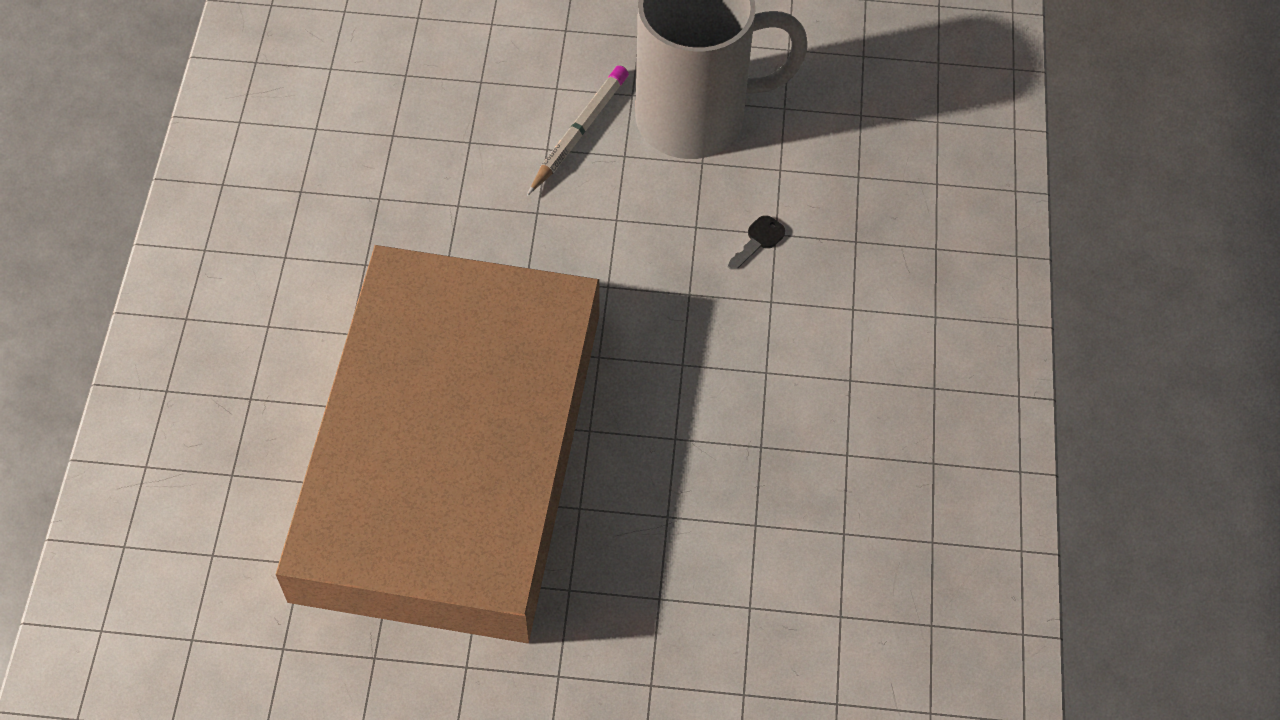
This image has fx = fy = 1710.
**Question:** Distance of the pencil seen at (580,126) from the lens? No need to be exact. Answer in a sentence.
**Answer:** The estimated depth of the pencil seen at (580,126) from the camera is 109 cm.

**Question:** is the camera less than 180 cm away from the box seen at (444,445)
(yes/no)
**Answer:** Yes

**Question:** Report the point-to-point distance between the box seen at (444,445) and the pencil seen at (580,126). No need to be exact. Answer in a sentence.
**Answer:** The actual distance between the box seen at (444,445) and the pencil seen at (580,126) is close to 26 cm.

